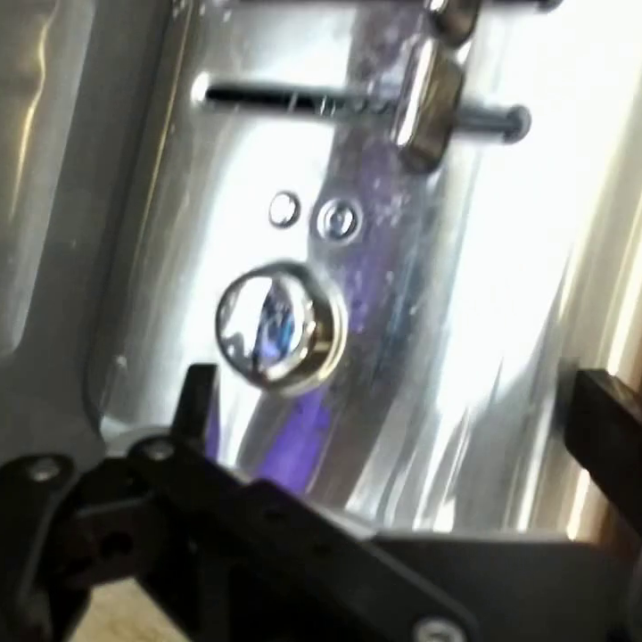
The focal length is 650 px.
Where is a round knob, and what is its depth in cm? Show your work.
Pixel: (278, 310)
Edges: (230, 284), (330, 370)
Size in the image = √((330 - 230)² + (370 - 284)²) = 132 px
Physical size ≈ 4.2 cm
Distance = focal length × physical size / size in the image = 650 × 4.2 / 132 = 20.7 cm
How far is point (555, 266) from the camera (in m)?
0.174
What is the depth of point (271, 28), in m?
0.213
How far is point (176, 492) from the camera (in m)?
0.104
